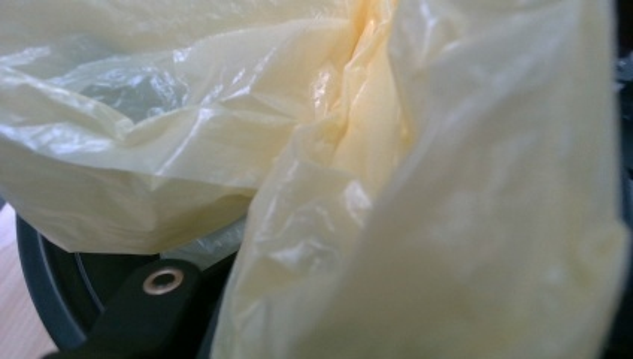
<question>I want to know how far pixel (20, 328) is from the camera. No need to be exact. Use a full sentence.</question>
<answer>The distance between the lens and pixel (20, 328) is 34 centimetres.</answer>
<question>Tell me if pixel (2, 223) is nearer to the camera than 30 centimetres.</question>
<answer>no</answer>
<question>Tell me the distance from the viewpoint to pixel (33, 340). No need to be exact. Use a full sentence.</question>
<answer>Seen from the camera, pixel (33, 340) lies at a depth of 33 centimetres.</answer>
<question>Along the viewing direction, how far away is pixel (21, 301)? No need to be exact. Use a full sentence.</question>
<answer>The z-distance from the camera to pixel (21, 301) is 35 centimetres.</answer>
